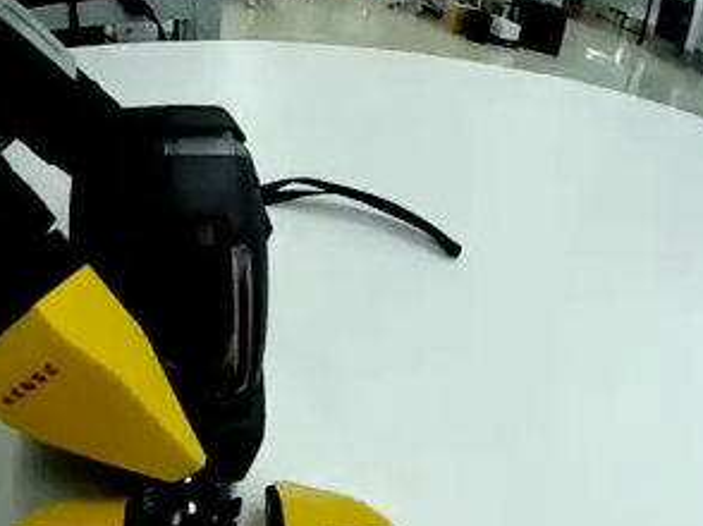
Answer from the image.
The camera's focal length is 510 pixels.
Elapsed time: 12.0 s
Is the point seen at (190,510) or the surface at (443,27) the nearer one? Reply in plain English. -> Comparing the point seen at (190,510) and the surface at (443,27), the smaller distance from the camera belongs to the point seen at (190,510).
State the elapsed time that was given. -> The elapsed time given is 12.0 s.
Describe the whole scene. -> A black object with a thin strap is near yellow gripper fingers on the left side of the view, over a broad white tabletop. Beyond the table's curved edge, a shiny floor and some dark items are visible in the background.
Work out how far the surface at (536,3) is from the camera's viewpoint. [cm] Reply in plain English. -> The estimated depth of the surface at (536,3) from the camera is 403.3 cm.
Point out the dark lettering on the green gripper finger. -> The finger with dark lettering is yellow, not green.
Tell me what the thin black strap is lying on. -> The thin black strap is lying on the white tabletop.
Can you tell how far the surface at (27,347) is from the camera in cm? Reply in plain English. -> In this image, the depth of the surface at (27,347) is roughly 6.6 cm.
